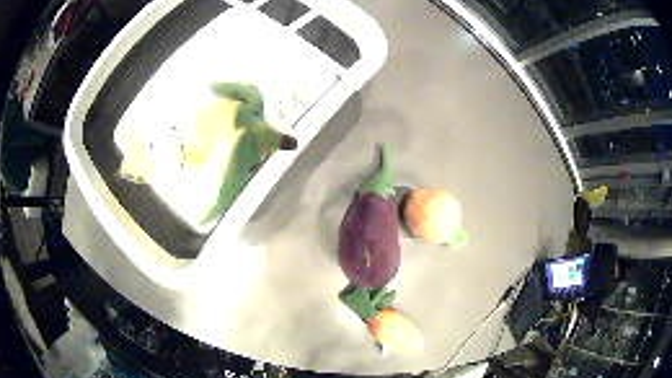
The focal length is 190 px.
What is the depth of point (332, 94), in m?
0.174
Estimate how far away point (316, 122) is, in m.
0.171
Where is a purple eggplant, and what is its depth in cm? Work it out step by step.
Location: (370, 234)
Endpoints: (345, 217), (396, 217)
Apparent size = 396 - 345 = 51 px
Physical size: about 6.9 cm
Depth = focal length * physical size / apparent size = 190 * 6.9 / 51 = 25.7 cm
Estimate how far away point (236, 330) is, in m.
0.252
